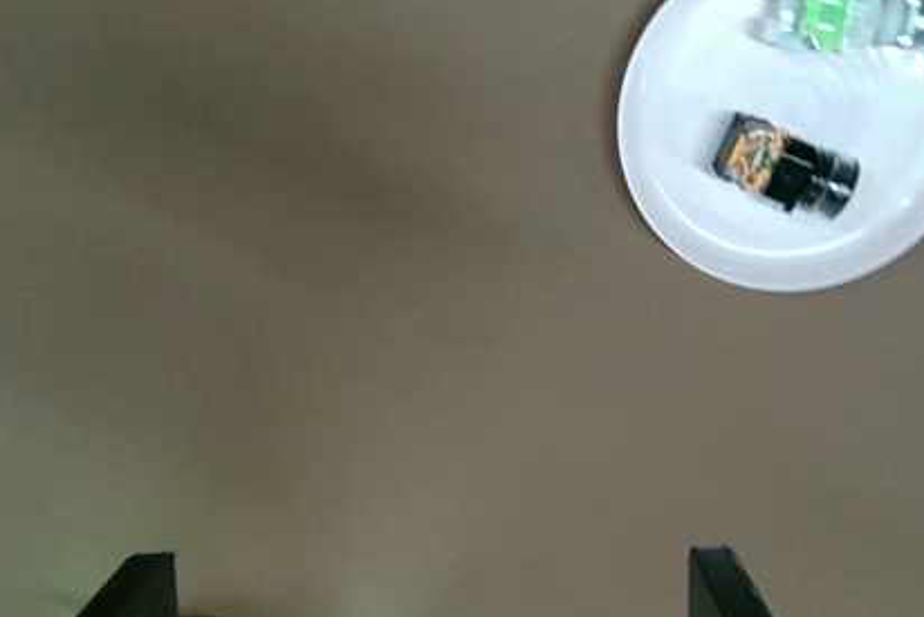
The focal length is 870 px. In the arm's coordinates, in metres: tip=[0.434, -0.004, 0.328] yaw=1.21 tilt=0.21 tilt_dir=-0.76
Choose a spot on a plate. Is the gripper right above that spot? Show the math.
Plate: at (904, 111)
Where the gripper would land: (512, 177)
Gap right in the image ≈ 0.204 m
Gap up in the image ≈ 0.037 m
Image right, in the arm's axes = (cos(yaw), sin(yaw)) = (cos(1.21), sin(1.21)) = (0.353, 0.936)
Image up, in the arm's axes = (-sin(yaw), cos(yaw)) = (-0.936, 0.353)
Move = gap right · image right + gap up · image up = 0.204 · (0.353, 0.936) + 0.037 · (-0.936, 0.353) = (0.037, 0.204) m
Goal = tip + move = (0.434, -0.004) + (0.037, 0.204) = (0.471, 0.200) m
Distance to move = √(0.037² + 0.204²) = 0.207 m
Lined up (within 0.02 m)? 0.207 ≥ 0.02, so no
